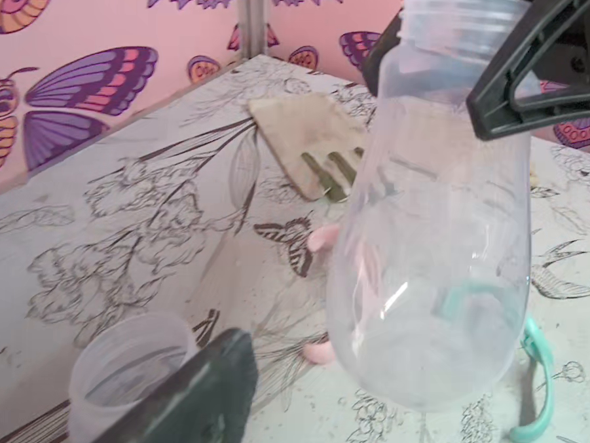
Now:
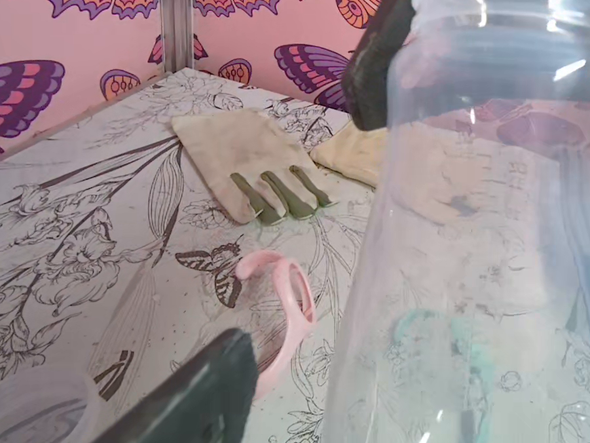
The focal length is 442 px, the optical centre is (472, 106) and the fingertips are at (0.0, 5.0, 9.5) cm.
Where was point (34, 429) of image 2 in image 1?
[141, 370]
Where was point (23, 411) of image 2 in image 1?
[131, 353]
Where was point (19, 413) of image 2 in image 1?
[128, 355]
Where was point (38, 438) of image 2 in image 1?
[145, 378]
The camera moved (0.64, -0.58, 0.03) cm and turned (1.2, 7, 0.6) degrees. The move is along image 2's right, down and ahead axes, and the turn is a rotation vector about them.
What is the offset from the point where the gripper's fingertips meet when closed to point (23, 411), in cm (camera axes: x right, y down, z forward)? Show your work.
In image 1: (131, 353)
Lens distortion: small, but non-square pixels can throw off triangulation
Depth by eye: about 20.2 cm
Right of the camera: about -20.6 cm
Down from the camera: about 13.1 cm
Offset = (right, down, depth) - fingertips = (-20.6, 13.1, 20.2) - (0.0, 5.0, 9.5) = (-20.6, 8.1, 10.7) cm
Would the fingertips close on that exact spot? no
